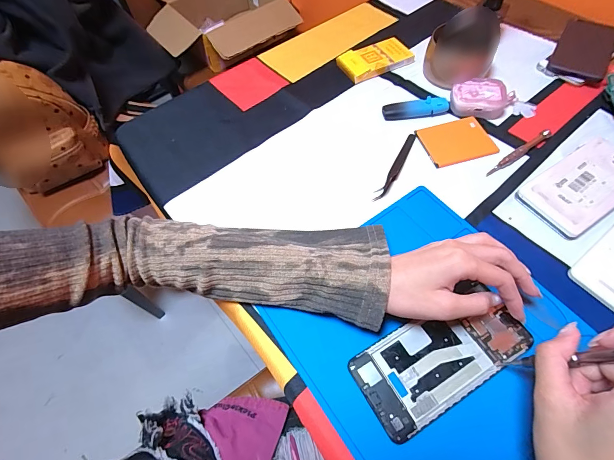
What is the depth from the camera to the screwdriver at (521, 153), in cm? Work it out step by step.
Opposite edges: (486, 175), (550, 130)
Physical size across the line of sight ≈ 9.3 cm
Size in pixels = √((550 − 486)² + (175 − 130)²) = 78 px
Focal length ≈ 340 px
Depth = focal length × physical size ÷ size in pixels = 340 × 9.3 ÷ 78 = 40.5 cm
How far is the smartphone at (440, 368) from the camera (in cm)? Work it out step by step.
Opposite edges: (372, 409), (505, 309)
Physical size across the line of sight ≈ 14.3 cm
Size in pixels = √((505 − 372)² + (409 − 309)²) = 166 px
Depth = focal length × physical size ÷ size in pixels = 340 × 14.3 ÷ 166 = 29.3 cm
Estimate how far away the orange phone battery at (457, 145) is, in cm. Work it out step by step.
Opposite edges: (415, 132), (499, 151)
Physical size across the line of sight ≈ 10.6 cm
Size in pixels = √((499 − 415)² + (151 − 132)²) = 86 px
Depth = focal length × physical size ÷ size in pixels = 340 × 10.6 ÷ 86 = 41.9 cm
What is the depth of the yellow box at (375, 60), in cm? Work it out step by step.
Opposite edges: (342, 71), (406, 47)
Physical size across the line of sight ≈ 10.2 cm
Size in pixels = √((406 − 342)² + (71 − 47)²) = 68 px
Depth = focal length × physical size ÷ size in pixels = 340 × 10.2 ÷ 68 = 51.0 cm
